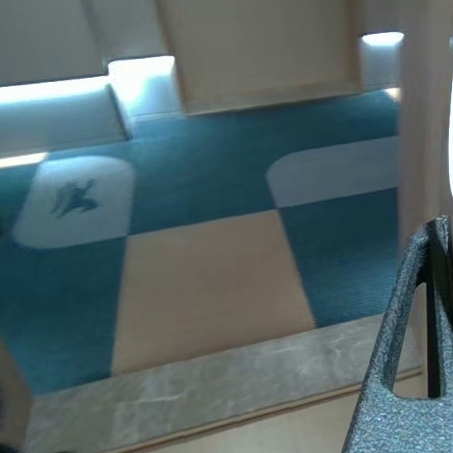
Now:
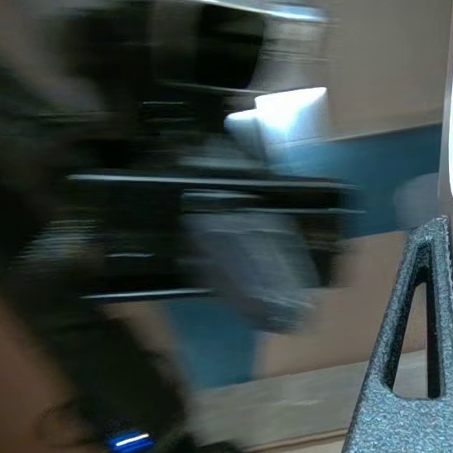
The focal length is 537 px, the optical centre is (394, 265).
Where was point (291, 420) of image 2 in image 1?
[152, 418]
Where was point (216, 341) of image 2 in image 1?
[61, 338]
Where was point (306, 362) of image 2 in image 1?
[168, 354]
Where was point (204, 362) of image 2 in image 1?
[47, 362]
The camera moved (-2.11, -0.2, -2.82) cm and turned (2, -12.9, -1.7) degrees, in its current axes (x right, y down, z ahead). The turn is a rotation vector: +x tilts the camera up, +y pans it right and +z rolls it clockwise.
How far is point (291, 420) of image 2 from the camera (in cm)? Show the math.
In image 1: (152, 418)
Lens distortion: small
Corrected for the turn = (152, 418) rotated by (-2, 12.9, 1.7) degrees = (280, 422)
Shift in x = 280 − 291 = -11 px
Pixels from centre = 280 − 394 = -114 px
Depth = (focal length × move right − pixels from centre × move ahead) / shift = (537 × (-2.11) − (-114) × (-2.82)) / (-11) = (-1133.07 − 321.48) / (-11) = -1454.55 / (-11) = 132.2 cm
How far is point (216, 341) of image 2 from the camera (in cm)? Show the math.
In image 1: (61, 338)
Lens distortion: small
Corrected for the turn = (61, 338) rotated by (-2, 12.9, 1.7) degrees = (207, 341)
Shift in x = 207 − 216 = -9 px, too small to triangulate
Depth by eye ≈ 165.0 cm
